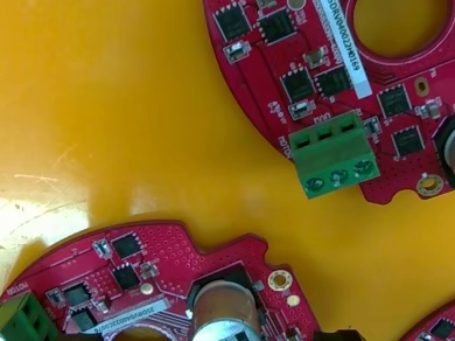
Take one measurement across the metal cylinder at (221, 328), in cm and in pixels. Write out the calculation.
Real span ≈ 1.5 cm
Endpoints: (193, 328), (259, 328)
Span in pixels = 259 - 193 = 66 px
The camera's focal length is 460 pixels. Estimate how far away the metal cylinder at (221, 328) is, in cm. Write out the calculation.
Distance from the camera = focal length × real span / span in pixels = 460 × 1.5 / 66 = 10.5 cm
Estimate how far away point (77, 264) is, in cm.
11.4
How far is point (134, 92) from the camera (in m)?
0.098
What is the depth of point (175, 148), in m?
0.104
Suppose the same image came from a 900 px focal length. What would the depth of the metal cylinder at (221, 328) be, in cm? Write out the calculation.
Distance from the camera = focal length × real span / span in pixels = 900 × 1.5 / 66 = 20.5 cm
